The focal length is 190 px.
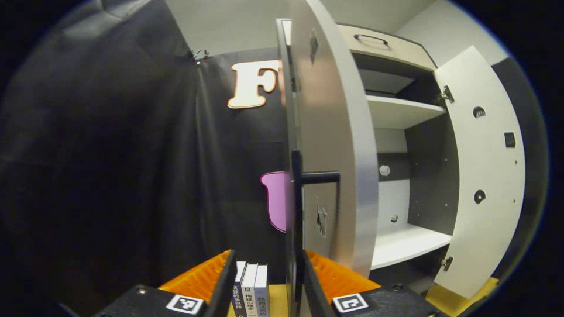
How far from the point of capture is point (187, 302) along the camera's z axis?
53 millimetres

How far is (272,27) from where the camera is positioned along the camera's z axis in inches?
34.89

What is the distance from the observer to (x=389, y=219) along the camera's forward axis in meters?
0.58

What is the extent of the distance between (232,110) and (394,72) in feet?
2.39

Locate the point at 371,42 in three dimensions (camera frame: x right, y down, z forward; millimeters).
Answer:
(268, -385, 395)

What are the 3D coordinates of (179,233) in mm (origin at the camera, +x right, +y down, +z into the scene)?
(-441, 366, 665)

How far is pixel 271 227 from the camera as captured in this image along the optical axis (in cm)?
83.0

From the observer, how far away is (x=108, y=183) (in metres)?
0.39

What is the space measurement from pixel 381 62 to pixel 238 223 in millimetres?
933

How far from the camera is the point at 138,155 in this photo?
544mm

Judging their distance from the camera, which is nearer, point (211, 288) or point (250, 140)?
point (211, 288)

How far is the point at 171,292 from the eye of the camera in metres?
0.06

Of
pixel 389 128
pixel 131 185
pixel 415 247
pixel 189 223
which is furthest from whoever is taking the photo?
pixel 189 223

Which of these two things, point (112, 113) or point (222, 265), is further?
point (112, 113)

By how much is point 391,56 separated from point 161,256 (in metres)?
1.13

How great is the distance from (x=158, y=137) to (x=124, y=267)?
60.1 centimetres

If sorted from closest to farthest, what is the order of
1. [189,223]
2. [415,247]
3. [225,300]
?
1. [225,300]
2. [415,247]
3. [189,223]

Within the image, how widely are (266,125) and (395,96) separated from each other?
601mm

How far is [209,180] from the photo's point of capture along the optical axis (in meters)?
0.83

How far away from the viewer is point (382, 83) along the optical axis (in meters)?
0.56

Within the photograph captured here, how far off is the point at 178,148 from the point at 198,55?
0.69 meters

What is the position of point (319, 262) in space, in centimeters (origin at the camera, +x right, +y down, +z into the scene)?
(2.9, 8.4, 11.3)

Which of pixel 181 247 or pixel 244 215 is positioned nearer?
pixel 181 247
